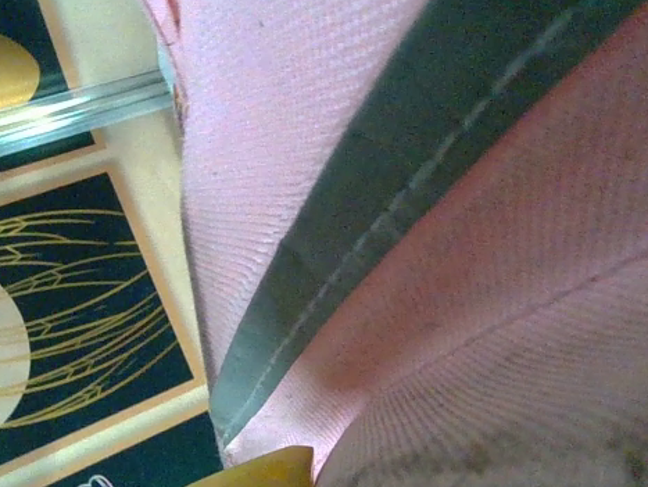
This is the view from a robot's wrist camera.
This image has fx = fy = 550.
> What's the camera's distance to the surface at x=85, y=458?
0.620 m
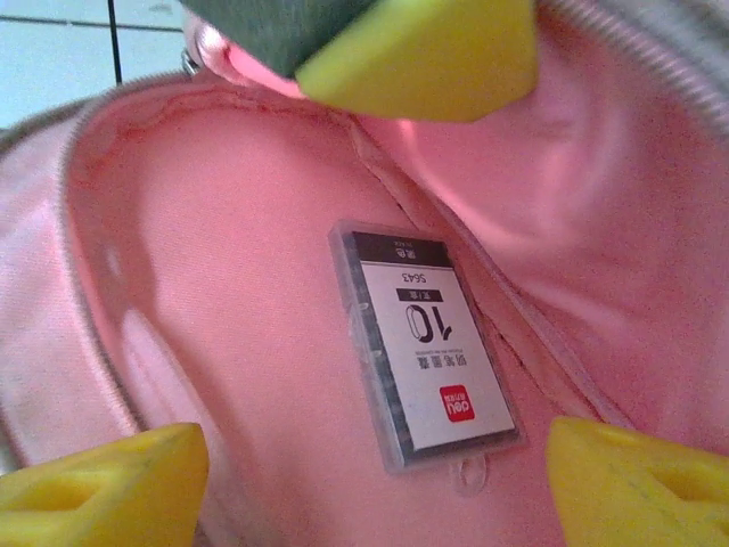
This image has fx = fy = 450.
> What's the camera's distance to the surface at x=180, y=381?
0.113 m
